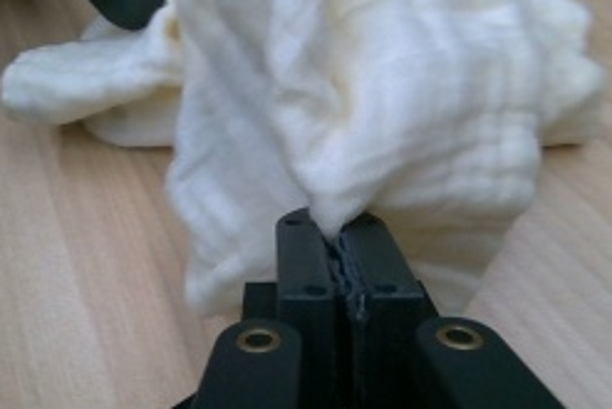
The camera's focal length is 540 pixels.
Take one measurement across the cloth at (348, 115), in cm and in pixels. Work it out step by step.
Actual size: about 17.1 cm
Edge pixels: (18, 115), (598, 115)
Size in the image = 598 - 18 = 580 px
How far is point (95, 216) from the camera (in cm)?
16.3
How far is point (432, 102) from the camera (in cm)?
9.2
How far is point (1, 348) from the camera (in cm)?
14.3
